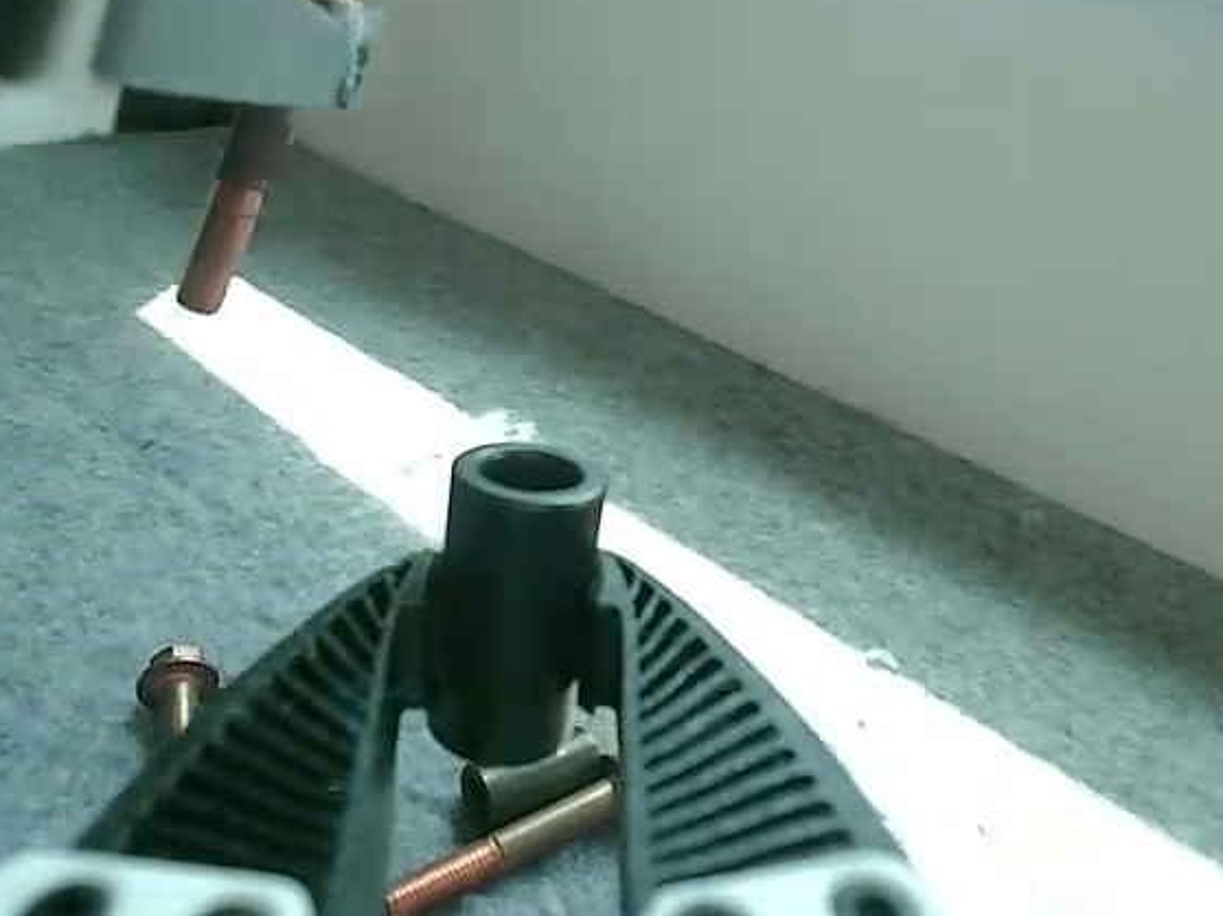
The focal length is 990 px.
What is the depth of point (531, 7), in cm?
57.1
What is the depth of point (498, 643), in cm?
11.9
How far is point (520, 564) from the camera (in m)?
0.115
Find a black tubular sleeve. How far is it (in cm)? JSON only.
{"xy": [522, 544], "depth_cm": 11.5}
